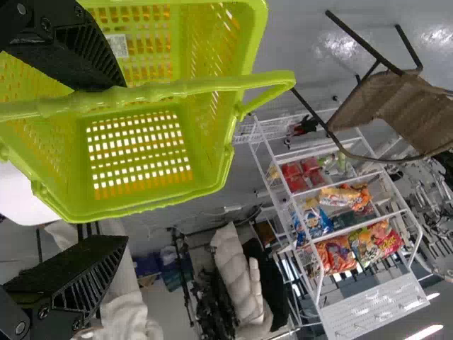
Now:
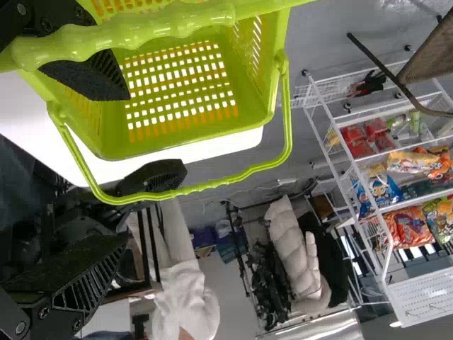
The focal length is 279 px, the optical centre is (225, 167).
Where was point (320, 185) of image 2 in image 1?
[264, 212]
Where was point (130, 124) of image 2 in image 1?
[96, 184]
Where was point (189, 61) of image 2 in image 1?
[151, 128]
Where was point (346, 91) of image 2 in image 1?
[286, 130]
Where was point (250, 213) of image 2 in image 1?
[196, 239]
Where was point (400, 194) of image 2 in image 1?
[330, 224]
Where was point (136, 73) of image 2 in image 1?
[103, 136]
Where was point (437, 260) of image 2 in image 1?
[364, 279]
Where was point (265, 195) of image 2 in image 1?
[211, 221]
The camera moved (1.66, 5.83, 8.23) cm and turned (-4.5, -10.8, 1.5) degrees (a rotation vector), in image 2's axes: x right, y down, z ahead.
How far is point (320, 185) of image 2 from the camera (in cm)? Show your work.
Same point in image 1: (264, 212)
Lens distortion: small
With the camera's turn undone = (264, 212) rotated by (4.5, 10.8, -1.5) degrees = (320, 189)
Shift in y = 189 - 185 = 4 px, too small to triangulate
Depth by eye ≈ 366.8 cm
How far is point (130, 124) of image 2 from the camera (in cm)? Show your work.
Same point in image 1: (96, 184)
Lens distortion: small
With the camera's turn undone = (96, 184) rotated by (4.5, 10.8, -1.5) degrees = (156, 164)
Shift in y = 164 - 124 = 40 px
Pixels from centre = 164 - 167 = -3 px
Depth = (focal length · move down - pixels from centre · move ahead) / shift = (279 · 5.83 - (-3) · 8.23) / 40 = (1626.57 - (-24.69)) / 40 = 1651.26 / 40 = 41.3 cm
